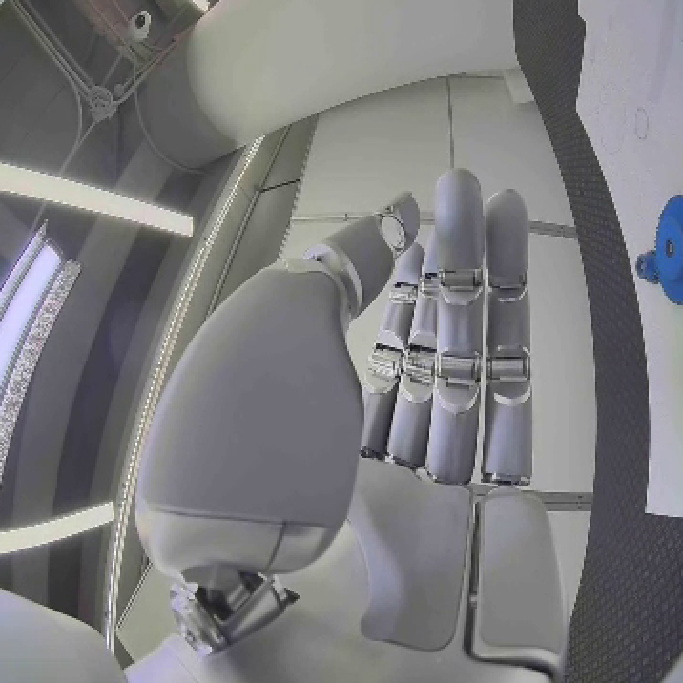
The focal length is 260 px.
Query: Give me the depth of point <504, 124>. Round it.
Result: ~1.1 metres
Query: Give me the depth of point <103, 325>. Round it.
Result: ~1.4 metres
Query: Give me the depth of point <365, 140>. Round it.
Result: ~1.4 metres
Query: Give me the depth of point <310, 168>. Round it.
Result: ~1.5 metres
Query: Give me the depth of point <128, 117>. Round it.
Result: ~1.3 metres
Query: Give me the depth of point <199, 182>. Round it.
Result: ~1.8 metres
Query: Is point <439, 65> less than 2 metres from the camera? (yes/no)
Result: yes
